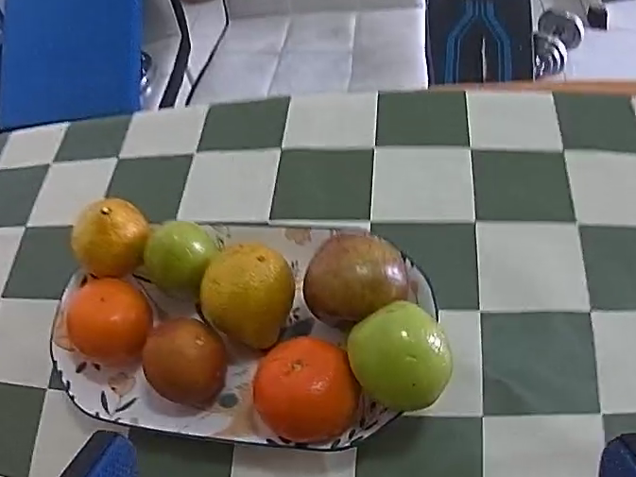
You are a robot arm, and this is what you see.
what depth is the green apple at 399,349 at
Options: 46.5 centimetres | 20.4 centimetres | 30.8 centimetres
30.8 centimetres
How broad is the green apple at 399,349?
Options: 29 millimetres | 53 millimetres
53 millimetres
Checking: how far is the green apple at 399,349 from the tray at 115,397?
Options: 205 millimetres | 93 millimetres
205 millimetres
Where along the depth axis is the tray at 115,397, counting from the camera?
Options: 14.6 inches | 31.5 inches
14.6 inches
